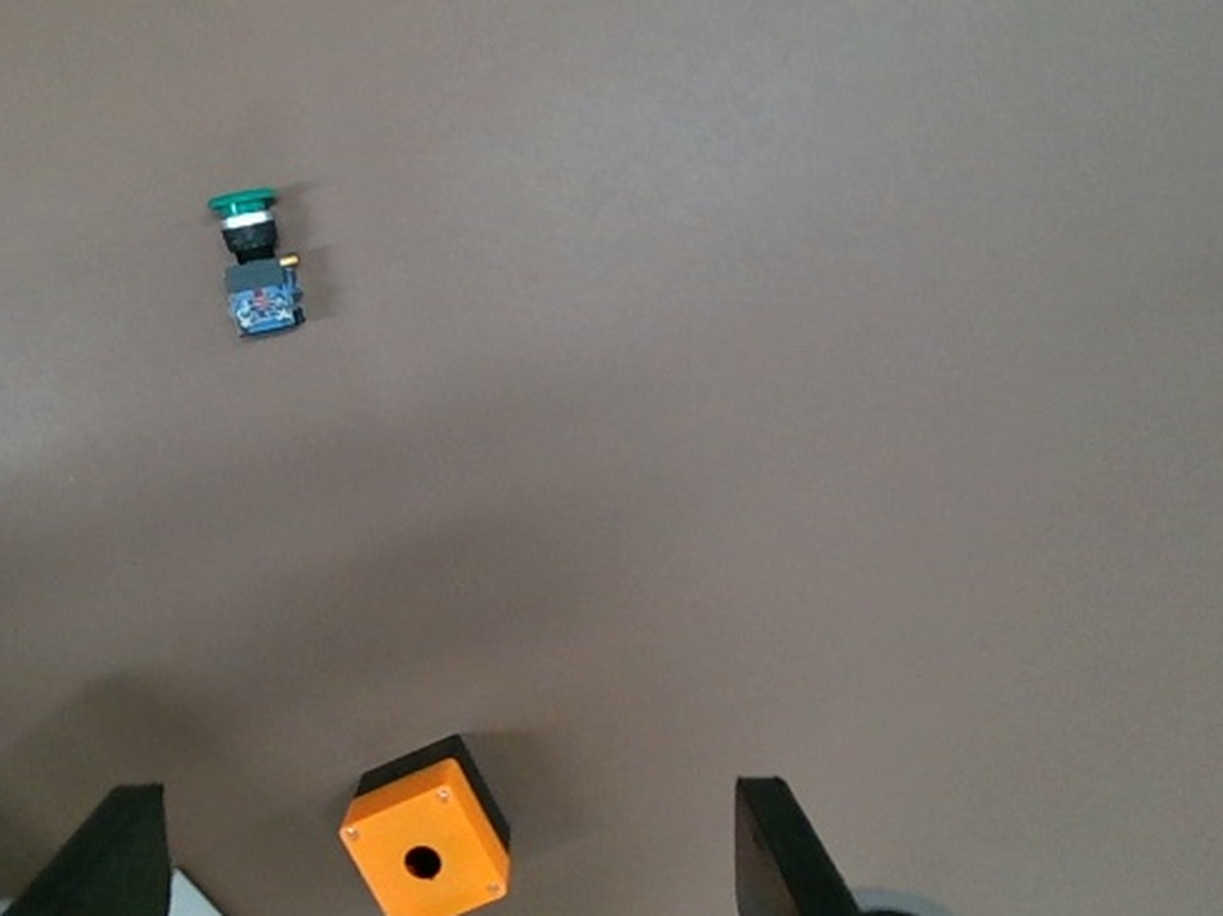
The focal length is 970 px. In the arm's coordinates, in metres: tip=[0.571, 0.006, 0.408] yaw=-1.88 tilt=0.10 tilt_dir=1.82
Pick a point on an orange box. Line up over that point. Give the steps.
Orange box: at (423, 829)
Spot straight below the gripper: (547, 428)
Gap right in the image ≈ -0.071 m
Gap up in the image ≈ -0.223 m
Image right, in the arm's axes = (cos(yaw), sin(yaw)) = (cos(-1.88), sin(-1.88)) = (-0.304, -0.953)
Image up, in the arm's axes = (-sin(yaw), cos(yaw)) = (0.953, -0.304)
Move = gap right × image right + gap up × image up = -0.071 × (-0.304, -0.953) + (-0.223) × (0.953, -0.304) = (-0.191, 0.135) m
Goal = tip + move = (0.571, 0.006) + (-0.191, 0.135) = (0.380, 0.141) m
Length of the move = √((-0.191)² + 0.135²) = 0.234 m
Lined up before moving (within 0.02 m)? 0.234 ≥ 0.02, so no
